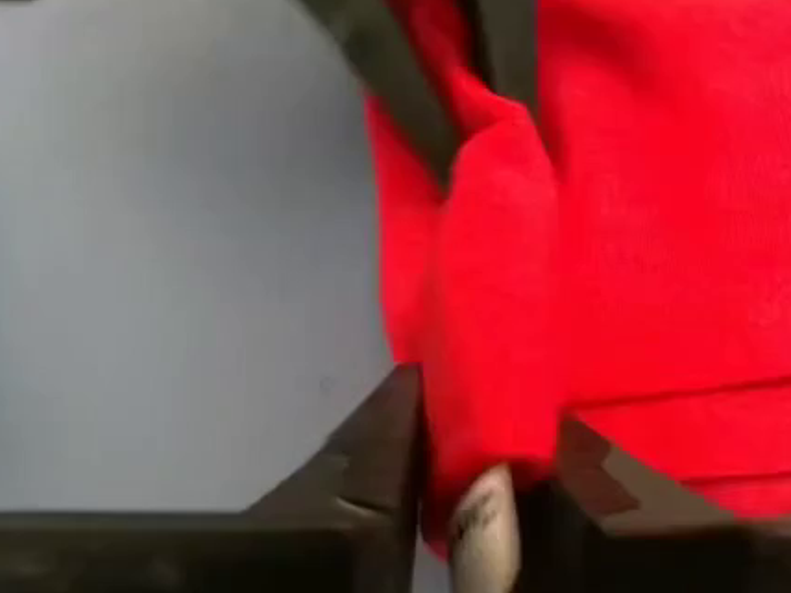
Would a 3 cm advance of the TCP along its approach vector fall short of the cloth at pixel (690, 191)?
no
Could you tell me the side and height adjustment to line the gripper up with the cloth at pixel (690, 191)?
right 4.5 cm; up 3.2 cm
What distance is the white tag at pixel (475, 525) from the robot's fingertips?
4.2 cm
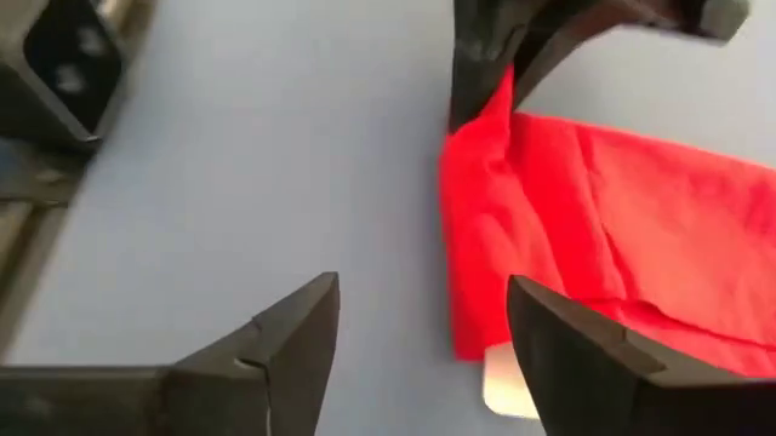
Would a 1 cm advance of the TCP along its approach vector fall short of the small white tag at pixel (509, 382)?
yes
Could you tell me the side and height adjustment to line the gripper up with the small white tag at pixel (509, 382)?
right 3.6 cm; down 5.5 cm
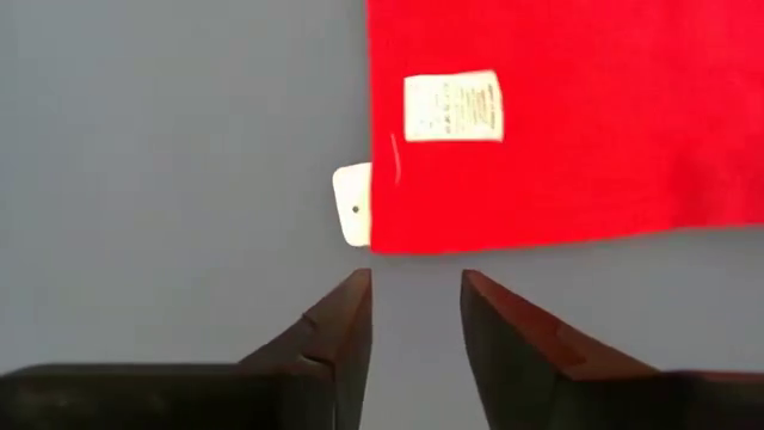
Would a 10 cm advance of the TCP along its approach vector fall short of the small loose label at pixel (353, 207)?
no
